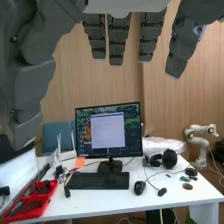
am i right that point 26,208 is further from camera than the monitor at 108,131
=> no
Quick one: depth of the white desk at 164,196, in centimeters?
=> 80
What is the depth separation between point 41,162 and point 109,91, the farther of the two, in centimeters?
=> 137
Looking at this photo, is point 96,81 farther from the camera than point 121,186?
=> yes
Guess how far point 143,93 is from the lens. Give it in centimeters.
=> 265
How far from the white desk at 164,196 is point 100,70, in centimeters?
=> 227
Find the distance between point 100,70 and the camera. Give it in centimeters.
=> 276
